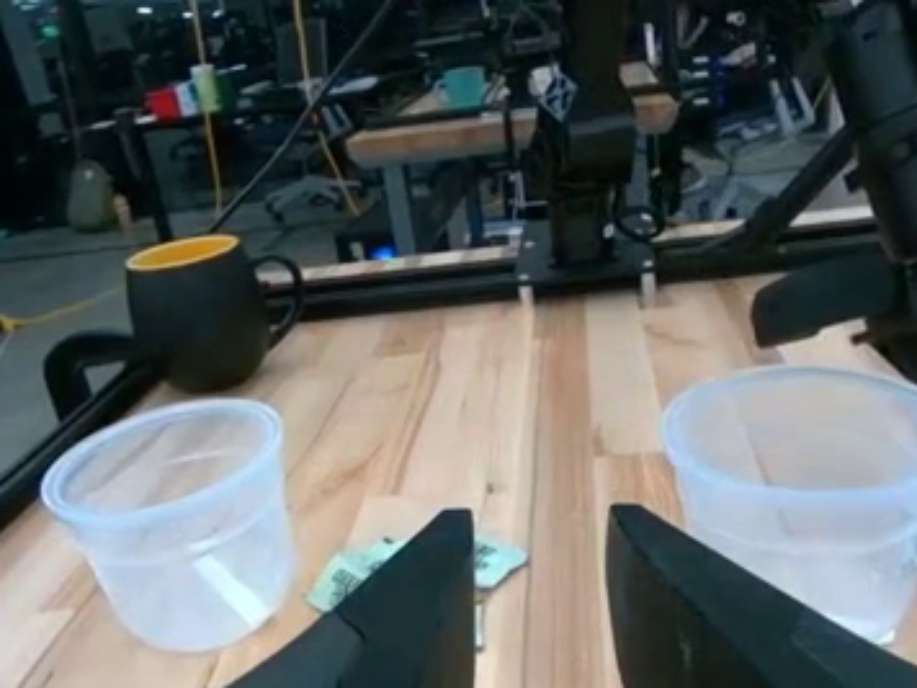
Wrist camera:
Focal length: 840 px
What's the left-right separation from the fingertips to the cup at pixel [812, 452]? Measure in meters. Reply in plain English.

Just about 0.124 m right.

How far must the jaws travel forward to reach the level of the cup at pixel [812, 452]? Measure in meters. Reply in plain English.

0.207 m more.

